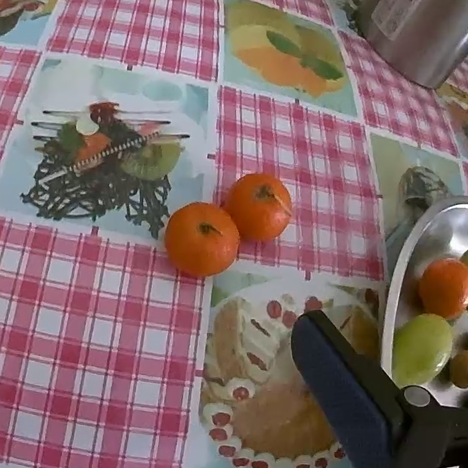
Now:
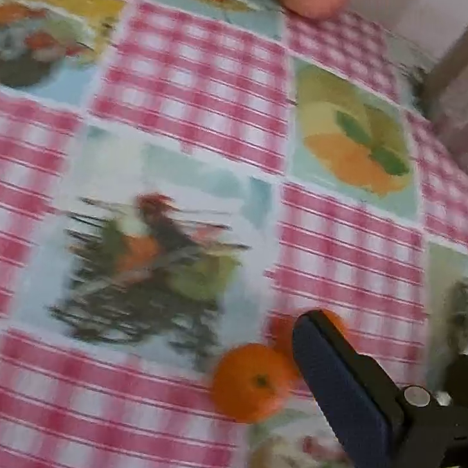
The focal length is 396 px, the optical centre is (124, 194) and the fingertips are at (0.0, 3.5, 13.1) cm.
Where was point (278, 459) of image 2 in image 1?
[244, 323]
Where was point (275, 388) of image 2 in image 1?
[221, 233]
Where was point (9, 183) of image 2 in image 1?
out of view
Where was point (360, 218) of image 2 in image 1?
[297, 112]
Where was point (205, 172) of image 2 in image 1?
[147, 83]
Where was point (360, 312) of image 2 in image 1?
[307, 188]
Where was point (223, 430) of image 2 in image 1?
[185, 292]
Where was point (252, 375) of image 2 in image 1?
[197, 223]
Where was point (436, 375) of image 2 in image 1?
[400, 252]
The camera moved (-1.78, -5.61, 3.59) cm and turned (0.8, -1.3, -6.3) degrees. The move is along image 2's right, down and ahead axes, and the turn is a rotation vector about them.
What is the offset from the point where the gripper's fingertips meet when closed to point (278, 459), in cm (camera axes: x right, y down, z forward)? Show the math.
Match in image 1: (244, 323)
Lens distortion: too large to triangulate
Depth ≈ 15.4 cm
Right of the camera ≈ 7.7 cm
Down from the camera ≈ 13.2 cm
Offset = (right, down, depth) - fingertips = (7.7, 13.2, 15.4) - (0.0, 3.5, 13.1) = (7.7, 9.7, 2.3) cm
If I closed now, would that point be between the fingertips? no
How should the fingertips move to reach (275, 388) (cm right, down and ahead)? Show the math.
Match in image 1: (221, 233)
Lens distortion: too large to triangulate
Depth ≈ 14.4 cm
Right of the camera ≈ 6.4 cm
Down from the camera ≈ 8.2 cm
Offset = (right, down, depth) - fingertips = (6.4, 8.2, 14.4) - (0.0, 3.5, 13.1) = (6.4, 4.7, 1.3) cm
If I closed now, would that point be between the fingertips? no
